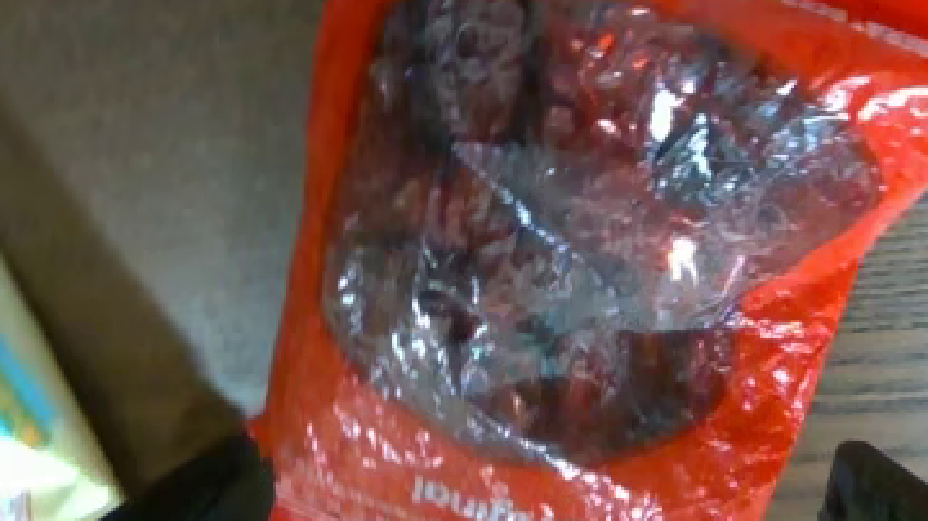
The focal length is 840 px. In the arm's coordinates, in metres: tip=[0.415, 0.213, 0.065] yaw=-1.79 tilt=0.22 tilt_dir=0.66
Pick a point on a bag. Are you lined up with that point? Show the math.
Bag: pixel (656, 88)
Going straight down, the gripper lands at: (582, 330)
Offset right in the picture: about 0.010 m
Offset up in the picture: about 0.039 m
Picture right, in the arm's axes = (cos(yaw), sin(yaw)) = (cos(-1.79), sin(-1.79)) = (-0.217, -0.976)
Picture up, in the arm's axes = (-sin(yaw), cos(yaw)) = (0.976, -0.217)
Move = offset right * picture right + offset up * picture up = 0.010 * (-0.217, -0.976) + 0.039 * (0.976, -0.217) = (0.036, -0.018) m
New position = tip + move = (0.415, 0.213) + (0.036, -0.018) = (0.451, 0.195) m
Distance to move = sqrt(0.036^2 + (-0.018)^2) = 0.040 m
Lined up (within 0.02 m)? 0.040 >= 0.02, so no
